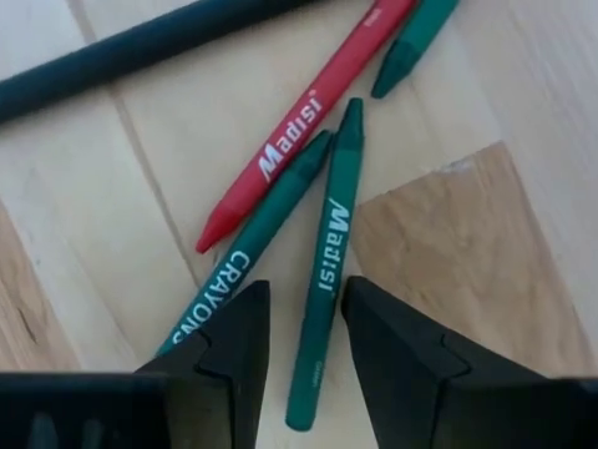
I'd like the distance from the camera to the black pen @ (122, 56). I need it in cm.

Around 9.0 cm

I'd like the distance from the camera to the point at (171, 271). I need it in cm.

Around 9.8 cm

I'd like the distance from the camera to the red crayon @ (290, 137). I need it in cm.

Around 8.9 cm

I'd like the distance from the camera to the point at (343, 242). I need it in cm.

Around 9.0 cm

